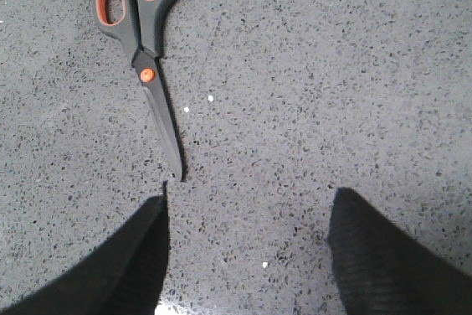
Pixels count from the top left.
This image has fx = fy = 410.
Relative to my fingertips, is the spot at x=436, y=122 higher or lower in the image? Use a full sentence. The spot at x=436, y=122 is higher in the image.
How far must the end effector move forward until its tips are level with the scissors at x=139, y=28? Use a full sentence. Along the gripper's pointing direction, the scissors at x=139, y=28 lies ahead of the fingertips by 214 millimetres.
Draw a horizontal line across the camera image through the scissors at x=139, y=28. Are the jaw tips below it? Yes.
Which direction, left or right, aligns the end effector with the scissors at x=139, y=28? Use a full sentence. With respect to the fingers, the scissors at x=139, y=28 is located on the left.
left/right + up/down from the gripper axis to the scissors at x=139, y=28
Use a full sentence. To line the gripper up with the scissors at x=139, y=28 in its own frame, it should move 81 millimetres to the left and 21 millimetres up.
